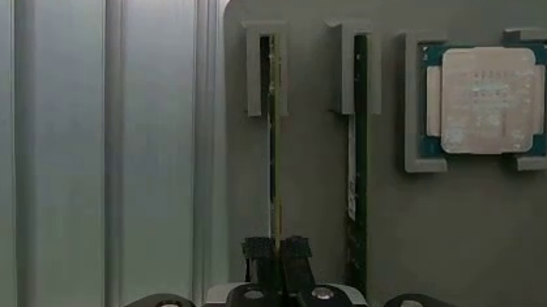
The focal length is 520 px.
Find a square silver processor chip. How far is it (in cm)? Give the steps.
Location: (492, 85)
Opposite edges: (491, 47), (491, 153)
Apparent size = 153 - 47 = 106 px
Real size ~ 4.3 cm
Depth = focal length * real size / apparent size = 520 * 4.3 / 106 = 21.1 cm
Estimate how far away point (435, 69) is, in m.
0.206
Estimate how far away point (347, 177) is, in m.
0.221
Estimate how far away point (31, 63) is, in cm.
22.4
